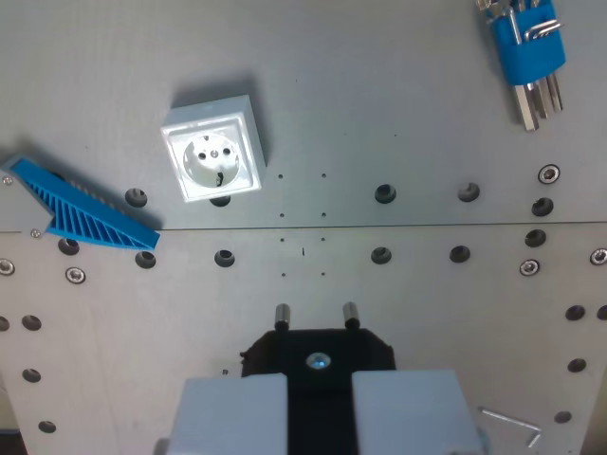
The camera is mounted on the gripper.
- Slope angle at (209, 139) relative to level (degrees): 44
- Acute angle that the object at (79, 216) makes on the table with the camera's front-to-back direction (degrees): 55
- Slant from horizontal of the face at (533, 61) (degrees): 11
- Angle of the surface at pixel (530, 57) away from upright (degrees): 81
